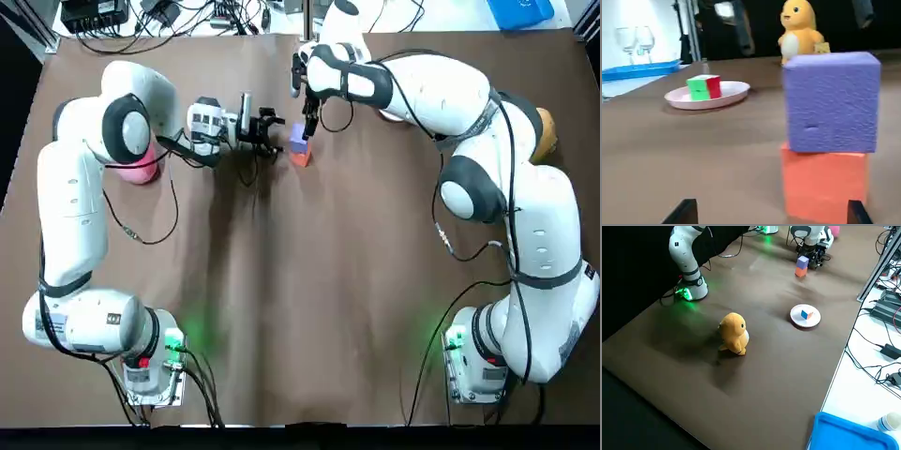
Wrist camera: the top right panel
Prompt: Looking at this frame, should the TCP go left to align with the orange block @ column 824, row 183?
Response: No.

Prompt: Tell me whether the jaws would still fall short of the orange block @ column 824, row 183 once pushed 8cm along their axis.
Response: No.

